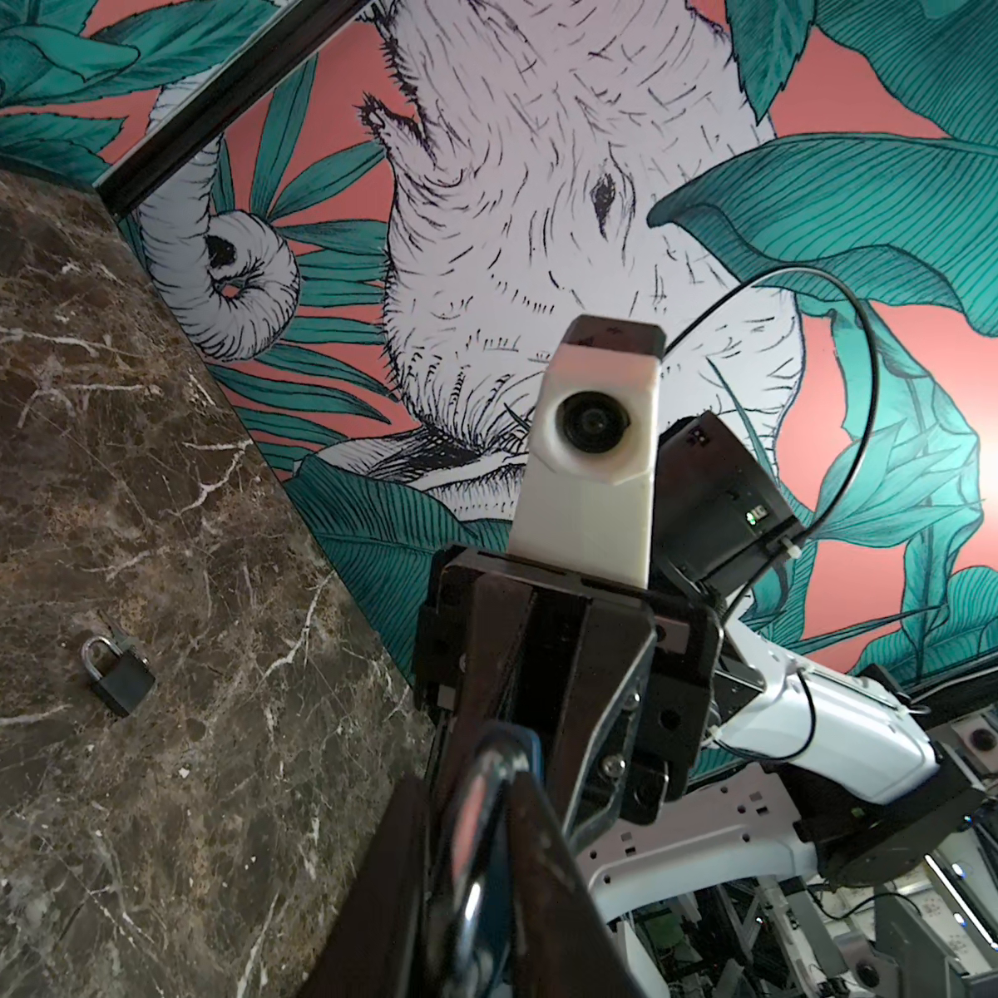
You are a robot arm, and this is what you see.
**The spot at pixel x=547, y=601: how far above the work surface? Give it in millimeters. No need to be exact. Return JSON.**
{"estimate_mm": 303}

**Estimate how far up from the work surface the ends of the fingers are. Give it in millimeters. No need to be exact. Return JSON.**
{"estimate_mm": 292}

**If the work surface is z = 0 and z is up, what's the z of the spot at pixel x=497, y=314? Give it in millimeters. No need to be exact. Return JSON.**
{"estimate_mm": 311}

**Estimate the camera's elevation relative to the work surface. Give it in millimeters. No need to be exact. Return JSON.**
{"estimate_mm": 340}

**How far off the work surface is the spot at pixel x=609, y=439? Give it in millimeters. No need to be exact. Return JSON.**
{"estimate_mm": 344}

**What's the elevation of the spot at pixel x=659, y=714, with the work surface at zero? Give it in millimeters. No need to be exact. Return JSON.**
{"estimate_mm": 318}

